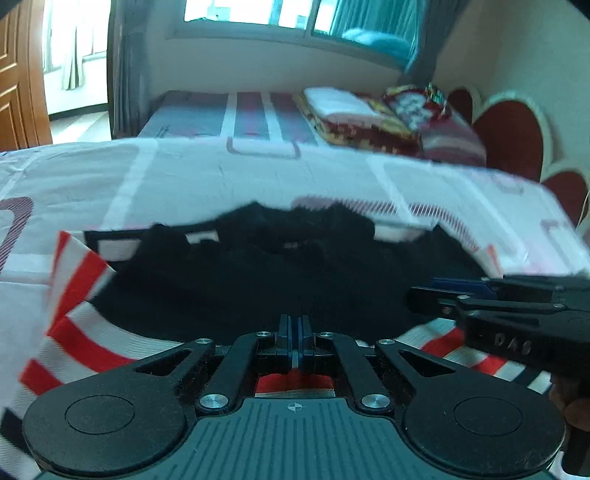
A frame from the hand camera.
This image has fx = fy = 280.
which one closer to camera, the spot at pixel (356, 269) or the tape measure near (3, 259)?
Not in the image.
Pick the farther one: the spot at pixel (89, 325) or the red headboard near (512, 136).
red headboard near (512, 136)
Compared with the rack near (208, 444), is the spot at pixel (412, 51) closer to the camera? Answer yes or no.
Not visible.
